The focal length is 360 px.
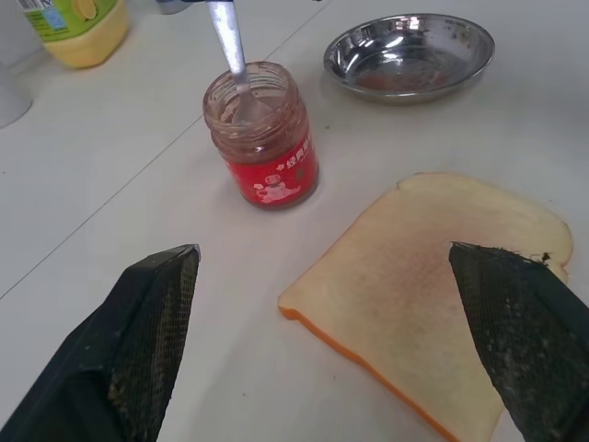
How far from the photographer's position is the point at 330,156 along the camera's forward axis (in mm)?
284

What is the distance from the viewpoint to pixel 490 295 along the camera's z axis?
8.3 centimetres

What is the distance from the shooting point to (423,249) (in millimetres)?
205

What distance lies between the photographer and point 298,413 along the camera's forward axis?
0.172 meters

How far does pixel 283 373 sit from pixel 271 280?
0.186ft

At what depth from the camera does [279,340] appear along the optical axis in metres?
0.197

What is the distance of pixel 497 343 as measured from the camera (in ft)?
0.262

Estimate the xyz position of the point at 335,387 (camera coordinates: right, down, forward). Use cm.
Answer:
(1.9, 7.9, 17.6)

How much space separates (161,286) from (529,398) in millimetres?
76

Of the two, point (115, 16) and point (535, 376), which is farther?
point (115, 16)

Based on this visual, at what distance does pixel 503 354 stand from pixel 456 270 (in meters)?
0.030

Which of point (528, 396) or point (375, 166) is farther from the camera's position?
point (375, 166)

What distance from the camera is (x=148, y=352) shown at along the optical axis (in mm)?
67

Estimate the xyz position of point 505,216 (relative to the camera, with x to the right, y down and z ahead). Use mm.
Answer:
(122, -5, 210)

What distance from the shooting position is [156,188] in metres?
0.298

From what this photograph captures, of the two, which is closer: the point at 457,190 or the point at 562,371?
the point at 562,371

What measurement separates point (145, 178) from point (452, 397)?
27.5 centimetres

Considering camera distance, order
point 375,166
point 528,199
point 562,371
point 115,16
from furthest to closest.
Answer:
point 115,16
point 375,166
point 528,199
point 562,371

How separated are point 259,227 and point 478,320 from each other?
0.584 ft

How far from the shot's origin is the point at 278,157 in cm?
21.8

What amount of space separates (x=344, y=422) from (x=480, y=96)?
271 mm

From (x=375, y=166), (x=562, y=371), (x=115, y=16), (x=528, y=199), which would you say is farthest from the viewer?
(x=115, y=16)

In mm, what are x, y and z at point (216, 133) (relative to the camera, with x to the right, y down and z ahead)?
(-46, -53, 209)
